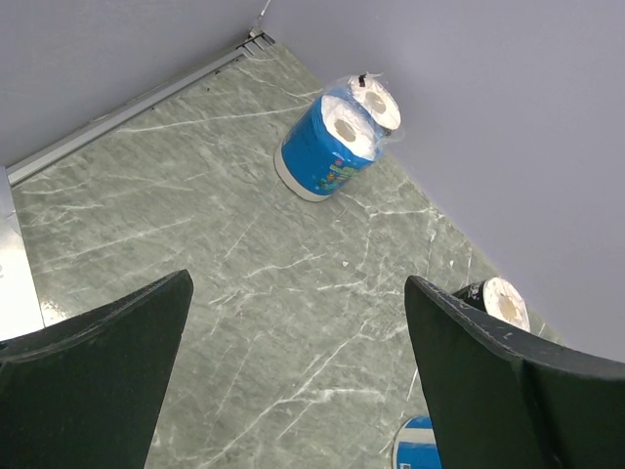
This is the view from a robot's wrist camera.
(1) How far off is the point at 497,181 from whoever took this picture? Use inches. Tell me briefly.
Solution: Approximately 26.1 inches.
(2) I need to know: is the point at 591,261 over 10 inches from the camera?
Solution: Yes.
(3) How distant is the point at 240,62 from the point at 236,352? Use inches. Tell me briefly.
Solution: About 17.5 inches.
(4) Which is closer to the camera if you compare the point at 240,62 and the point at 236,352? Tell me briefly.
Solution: The point at 236,352 is closer to the camera.
